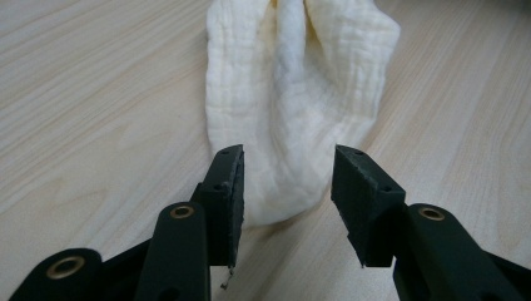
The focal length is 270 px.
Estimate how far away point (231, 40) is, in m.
0.166
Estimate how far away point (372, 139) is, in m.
0.153
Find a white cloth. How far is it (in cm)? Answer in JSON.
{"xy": [292, 43], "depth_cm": 14.7}
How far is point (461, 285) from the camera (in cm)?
4.8
